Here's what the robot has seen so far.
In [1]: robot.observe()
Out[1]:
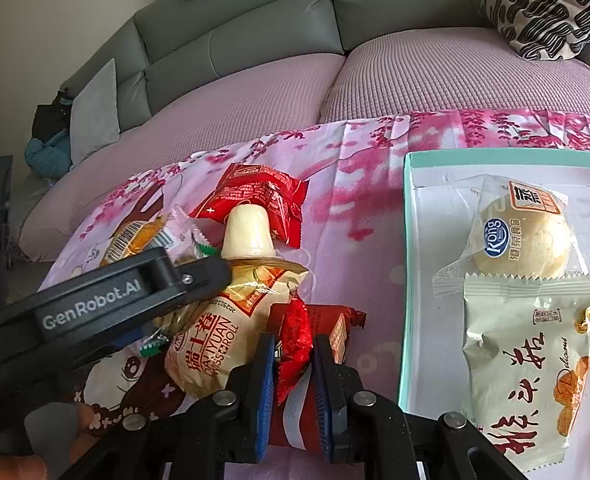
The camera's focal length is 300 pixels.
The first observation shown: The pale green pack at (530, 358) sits 75 millimetres from the camera.
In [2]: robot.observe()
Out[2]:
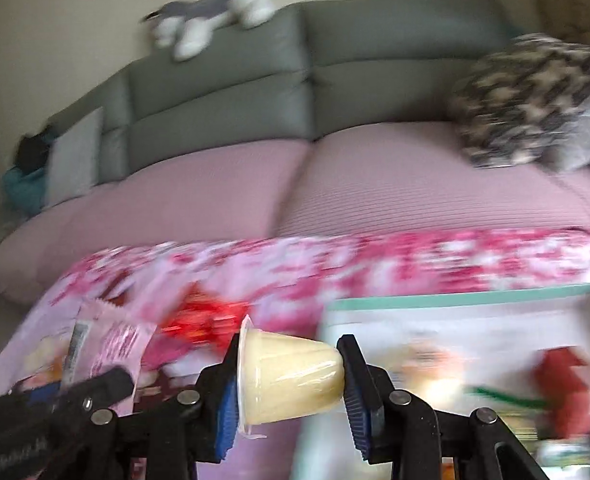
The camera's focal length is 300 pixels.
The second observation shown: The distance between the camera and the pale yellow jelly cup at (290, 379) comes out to 93 millimetres.
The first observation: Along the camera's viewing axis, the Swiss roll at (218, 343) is 137 millimetres out.
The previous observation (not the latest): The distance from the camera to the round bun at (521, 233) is 92 millimetres.
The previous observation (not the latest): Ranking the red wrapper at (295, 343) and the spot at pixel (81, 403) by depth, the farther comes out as the spot at pixel (81, 403).
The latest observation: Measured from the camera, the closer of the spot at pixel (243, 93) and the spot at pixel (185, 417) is the spot at pixel (185, 417).
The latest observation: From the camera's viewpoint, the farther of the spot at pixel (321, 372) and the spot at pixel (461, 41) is the spot at pixel (461, 41).
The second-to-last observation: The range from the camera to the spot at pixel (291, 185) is 224 millimetres.
